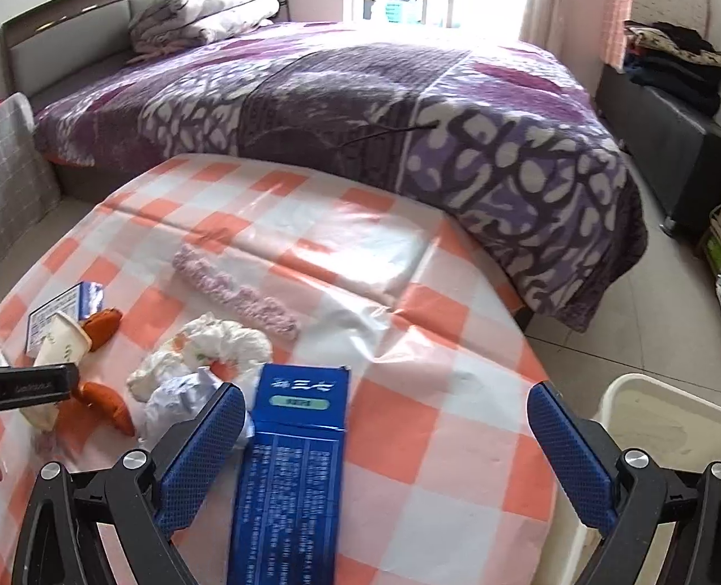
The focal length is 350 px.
distance camera the spot at (306, 34)
Give it in m. Return JSON.
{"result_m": 1.005}
Looking at this photo, what's the depth of the spot at (436, 385)? Give it in m. Return JSON.
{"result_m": 0.231}
Would the spot at (212, 163) be more than 0.2 m from the camera in this shot? Return JSON.
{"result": true}
The spot at (101, 263) or the spot at (301, 532): which one is nearer the camera? Return JSON.
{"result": "spot at (301, 532)"}
Which is closer: the spot at (470, 556), the spot at (90, 238)? Return JSON.
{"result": "spot at (470, 556)"}
Distance, the spot at (301, 532) to the spot at (306, 34)? Give it in m. Return JSON.
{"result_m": 1.372}
Distance, the spot at (212, 163) to the spot at (101, 263)? Give it in m. Return JSON.
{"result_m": 0.224}
